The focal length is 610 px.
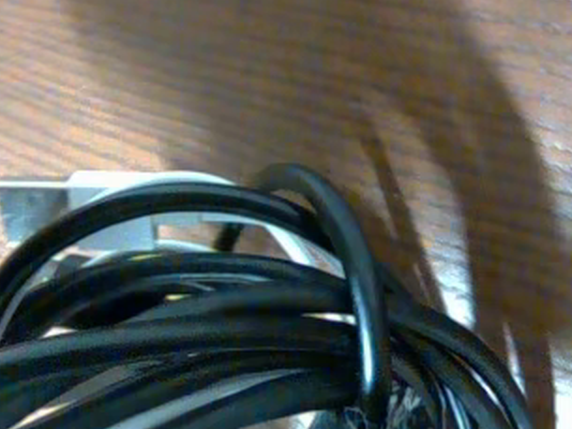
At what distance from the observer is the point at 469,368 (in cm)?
10.2

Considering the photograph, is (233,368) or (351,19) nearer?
(233,368)

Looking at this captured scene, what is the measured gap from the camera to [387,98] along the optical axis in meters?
0.120

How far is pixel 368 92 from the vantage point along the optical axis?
0.402ft

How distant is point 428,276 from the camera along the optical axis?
117 millimetres

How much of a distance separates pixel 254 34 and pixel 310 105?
22mm

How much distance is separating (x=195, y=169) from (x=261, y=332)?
62 millimetres

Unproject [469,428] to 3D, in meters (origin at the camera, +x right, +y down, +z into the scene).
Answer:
(0.033, 0.038, 0.105)

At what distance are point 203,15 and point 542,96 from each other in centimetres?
8.1

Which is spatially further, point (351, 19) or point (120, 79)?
point (120, 79)

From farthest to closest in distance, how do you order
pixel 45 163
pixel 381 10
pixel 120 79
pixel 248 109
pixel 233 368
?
pixel 45 163 → pixel 120 79 → pixel 248 109 → pixel 381 10 → pixel 233 368

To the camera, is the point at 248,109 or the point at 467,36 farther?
the point at 248,109

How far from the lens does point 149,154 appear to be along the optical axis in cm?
15.9

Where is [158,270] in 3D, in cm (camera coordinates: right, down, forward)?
(-2.2, 1.0, 11.2)

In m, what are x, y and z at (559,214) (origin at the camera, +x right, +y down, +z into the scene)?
(0.048, 0.000, 0.102)

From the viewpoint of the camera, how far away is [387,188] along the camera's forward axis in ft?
0.398

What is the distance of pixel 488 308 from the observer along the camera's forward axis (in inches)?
4.36

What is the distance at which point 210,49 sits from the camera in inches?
5.71

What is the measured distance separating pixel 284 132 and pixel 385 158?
25mm

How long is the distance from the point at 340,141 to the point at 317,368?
0.049 m

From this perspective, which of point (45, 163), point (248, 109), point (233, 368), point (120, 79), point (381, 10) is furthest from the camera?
point (45, 163)

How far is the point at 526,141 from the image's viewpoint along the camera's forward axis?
10.5 cm

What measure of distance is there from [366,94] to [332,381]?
0.057 metres
